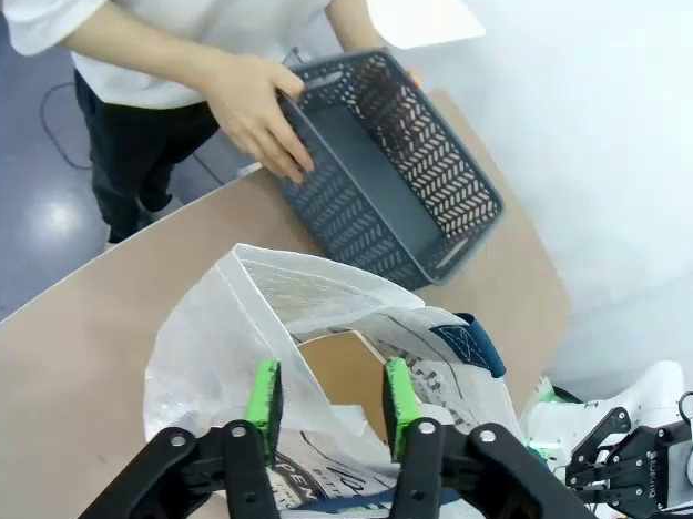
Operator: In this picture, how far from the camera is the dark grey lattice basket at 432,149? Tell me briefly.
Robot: 0.575 meters from the camera.
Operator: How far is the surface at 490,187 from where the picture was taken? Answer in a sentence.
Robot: The surface at 490,187 sits about 0.540 meters away.
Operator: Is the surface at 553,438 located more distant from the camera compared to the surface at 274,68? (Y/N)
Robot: Y.
